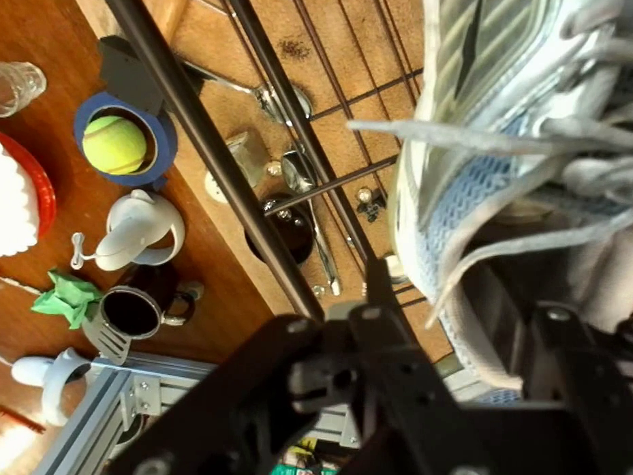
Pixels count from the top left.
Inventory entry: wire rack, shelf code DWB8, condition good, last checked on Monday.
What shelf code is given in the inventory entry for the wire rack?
The shelf code is DWB8.
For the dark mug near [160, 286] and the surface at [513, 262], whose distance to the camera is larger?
the dark mug near [160, 286]
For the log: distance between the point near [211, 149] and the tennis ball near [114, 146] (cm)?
34.9 centimeters
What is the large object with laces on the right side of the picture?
It is a light-coloured shoe with blue mesh.
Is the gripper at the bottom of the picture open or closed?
The gripper looks open, with its fingers spread apart.
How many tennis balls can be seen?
Just one
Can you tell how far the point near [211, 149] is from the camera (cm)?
24.3 centimeters
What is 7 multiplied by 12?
7 multiplied by 12 is 84.
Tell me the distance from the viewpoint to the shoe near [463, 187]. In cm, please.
13.3 centimeters
